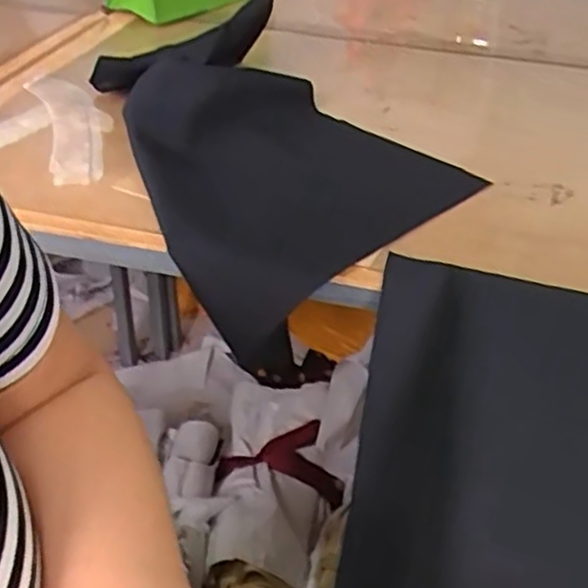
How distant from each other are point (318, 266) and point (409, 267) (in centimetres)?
7.4

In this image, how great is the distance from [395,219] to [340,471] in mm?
628

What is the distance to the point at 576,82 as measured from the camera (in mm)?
975

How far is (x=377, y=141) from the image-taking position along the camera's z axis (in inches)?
29.61

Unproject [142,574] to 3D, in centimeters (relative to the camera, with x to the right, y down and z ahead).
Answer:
(-5.4, 10.1, 25.6)

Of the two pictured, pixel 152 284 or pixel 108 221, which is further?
pixel 152 284

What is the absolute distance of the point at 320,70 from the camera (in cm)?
96.7

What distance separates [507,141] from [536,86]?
0.147 m

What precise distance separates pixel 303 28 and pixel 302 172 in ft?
1.356

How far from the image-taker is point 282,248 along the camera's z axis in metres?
0.586

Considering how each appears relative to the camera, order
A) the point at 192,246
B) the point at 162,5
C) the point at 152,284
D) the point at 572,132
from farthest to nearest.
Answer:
1. the point at 152,284
2. the point at 162,5
3. the point at 572,132
4. the point at 192,246

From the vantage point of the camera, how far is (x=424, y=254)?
0.581m

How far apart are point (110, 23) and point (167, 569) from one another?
93.1cm

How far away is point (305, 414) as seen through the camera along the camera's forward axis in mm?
1225

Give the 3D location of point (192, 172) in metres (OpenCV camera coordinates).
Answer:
(-0.094, -0.111, 0.648)

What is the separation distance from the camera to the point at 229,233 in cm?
58.5

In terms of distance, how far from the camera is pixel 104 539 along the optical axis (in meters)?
0.266

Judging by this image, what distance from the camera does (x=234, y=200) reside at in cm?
63.7

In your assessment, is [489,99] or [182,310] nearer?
[489,99]

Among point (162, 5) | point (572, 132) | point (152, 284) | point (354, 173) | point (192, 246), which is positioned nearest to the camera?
point (192, 246)

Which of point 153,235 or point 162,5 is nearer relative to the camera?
point 153,235

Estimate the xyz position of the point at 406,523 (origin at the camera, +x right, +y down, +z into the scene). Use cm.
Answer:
(6.6, 13.5, 41.8)

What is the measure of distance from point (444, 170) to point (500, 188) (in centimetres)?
6.0
